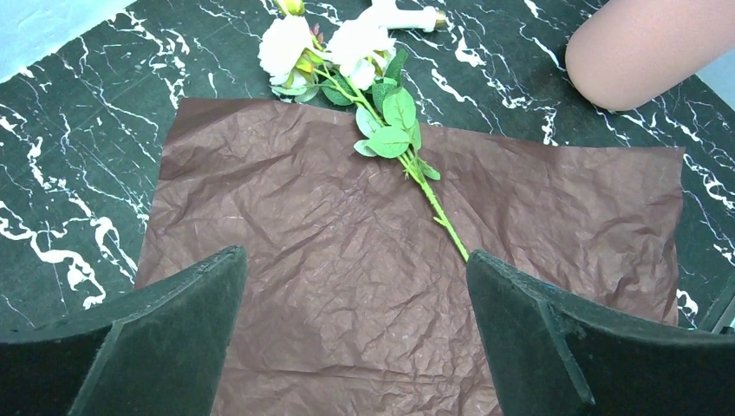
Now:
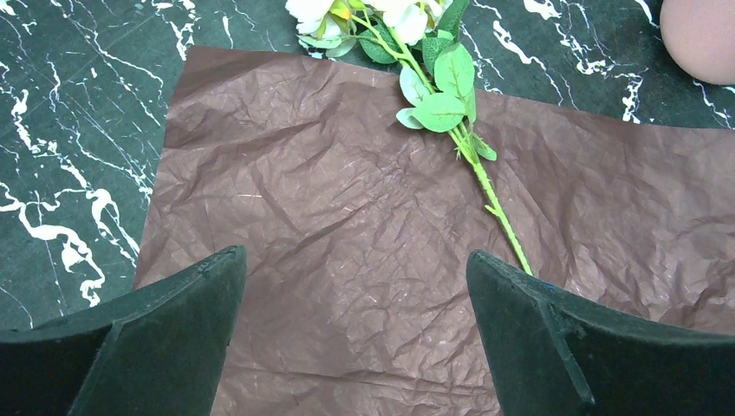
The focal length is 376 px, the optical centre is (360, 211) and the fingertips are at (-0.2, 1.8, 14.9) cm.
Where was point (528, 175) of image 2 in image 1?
[468, 191]
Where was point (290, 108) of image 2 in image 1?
[266, 144]
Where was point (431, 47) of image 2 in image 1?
[379, 90]
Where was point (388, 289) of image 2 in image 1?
[355, 293]
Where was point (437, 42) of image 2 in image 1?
[383, 87]
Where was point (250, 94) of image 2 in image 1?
[232, 134]
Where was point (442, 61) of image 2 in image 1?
[388, 101]
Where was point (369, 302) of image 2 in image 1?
[339, 305]
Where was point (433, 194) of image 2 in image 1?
[389, 210]
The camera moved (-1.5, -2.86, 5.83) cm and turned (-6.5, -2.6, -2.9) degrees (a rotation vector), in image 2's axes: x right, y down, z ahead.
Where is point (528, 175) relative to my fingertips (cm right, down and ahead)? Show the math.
In image 1: (468, 191)
Lens distortion: small
Corrected for the turn = (468, 191) rotated by (6.5, 2.6, 2.9) degrees = (490, 153)
Disparity in x = 490 - 528 = -38 px
Pixels from centre = 490 - 360 = 130 px
Depth = (focal length * move right - pixels from centre * move ahead) / disparity = (376 * (-1.5) - 130 * 5.83) / (-38) = (-564 - 757.9) / (-38) = -1321.9 / (-38) = 34.8 cm
Right of the camera = (x - centre x) * depth / focal length = (528 - 360) * 34.8 / 376 = 15.5 cm
Down from the camera = (y - centre y) * depth / focal length = (175 - 211) * 34.8 / 376 = -3.3 cm
Offset = (right, down, depth) - fingertips = (15.5, -3.3, 34.8) - (-0.2, 1.8, 14.9) = (15.7, -5.1, 19.9) cm
Would the fingertips close on that exact spot? no
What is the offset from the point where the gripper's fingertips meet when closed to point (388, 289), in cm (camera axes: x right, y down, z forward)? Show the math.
In image 1: (355, 293)
Lens distortion: small
Corrected for the turn = (355, 293) rotated by (6.5, 2.6, 2.9) degrees = (369, 249)
Disparity in y = 249 - 289 = -40 px
Pixels from centre = 249 - 211 = 38 px
Depth = (focal length * move down - pixels from centre * move ahead) / disparity = (376 * (-2.86) - 38 * 5.83) / (-40) = (-1075.36 - 221.54) / (-40) = -1296.9 / (-40) = 32.4 cm
Right of the camera = (x - centre x) * depth / focal length = (388 - 360) * 32.4 / 376 = 2.4 cm
Down from the camera = (y - centre y) * depth / focal length = (289 - 211) * 32.4 / 376 = 6.7 cm
Offset = (right, down, depth) - fingertips = (2.4, 6.7, 32.4) - (-0.2, 1.8, 14.9) = (2.6, 4.9, 17.5) cm
Would the fingertips close on that exact spot? no
